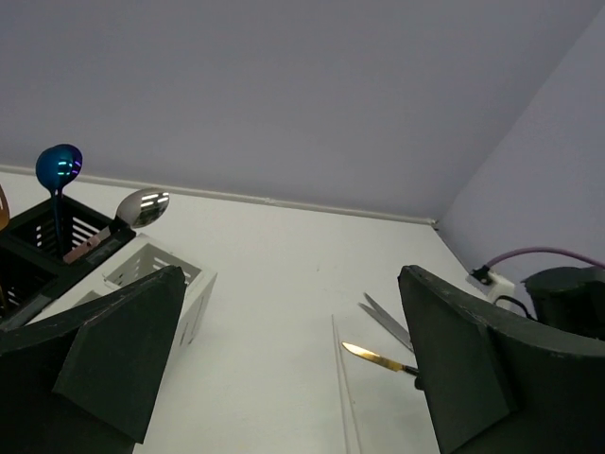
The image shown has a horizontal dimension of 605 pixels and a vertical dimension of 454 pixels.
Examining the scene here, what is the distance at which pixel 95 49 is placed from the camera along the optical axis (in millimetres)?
573

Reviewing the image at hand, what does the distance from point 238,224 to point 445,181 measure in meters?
0.601

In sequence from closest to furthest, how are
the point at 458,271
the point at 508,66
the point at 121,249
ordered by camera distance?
the point at 121,249
the point at 508,66
the point at 458,271

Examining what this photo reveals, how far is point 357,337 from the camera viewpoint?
636mm

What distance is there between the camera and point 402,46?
714 mm

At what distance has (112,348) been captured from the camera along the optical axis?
3.68 inches

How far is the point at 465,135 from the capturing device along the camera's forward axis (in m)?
0.919

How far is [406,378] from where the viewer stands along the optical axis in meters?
0.607

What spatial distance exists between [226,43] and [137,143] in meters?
0.250

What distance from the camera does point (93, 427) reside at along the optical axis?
0.086 m

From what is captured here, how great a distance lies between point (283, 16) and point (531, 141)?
670 millimetres

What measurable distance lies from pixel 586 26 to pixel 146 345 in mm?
1068

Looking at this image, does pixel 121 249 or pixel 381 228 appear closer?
pixel 121 249

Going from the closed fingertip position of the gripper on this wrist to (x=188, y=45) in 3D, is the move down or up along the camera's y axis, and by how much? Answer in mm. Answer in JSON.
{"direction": "up", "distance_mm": 325}

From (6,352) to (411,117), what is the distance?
2.865ft

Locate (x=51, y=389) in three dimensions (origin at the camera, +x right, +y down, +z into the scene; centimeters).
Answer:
(-5.0, 3.1, 7.2)

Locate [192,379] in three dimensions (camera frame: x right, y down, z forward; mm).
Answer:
(-145, 189, 473)

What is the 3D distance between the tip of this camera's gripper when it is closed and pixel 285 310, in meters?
0.484

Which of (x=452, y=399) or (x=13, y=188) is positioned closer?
(x=452, y=399)

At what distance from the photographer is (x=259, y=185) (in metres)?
0.845

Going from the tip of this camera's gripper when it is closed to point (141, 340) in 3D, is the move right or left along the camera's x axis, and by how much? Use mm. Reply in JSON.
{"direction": "left", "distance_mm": 43}

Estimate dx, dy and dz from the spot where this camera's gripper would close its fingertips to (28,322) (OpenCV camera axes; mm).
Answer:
(-241, 64, 177)

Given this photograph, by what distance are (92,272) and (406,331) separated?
0.533 m

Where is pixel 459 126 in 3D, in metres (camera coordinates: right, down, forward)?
(0.376, -0.258, 0.894)

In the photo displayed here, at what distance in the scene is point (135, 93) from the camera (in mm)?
634

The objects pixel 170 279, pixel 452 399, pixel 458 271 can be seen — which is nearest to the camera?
pixel 452 399
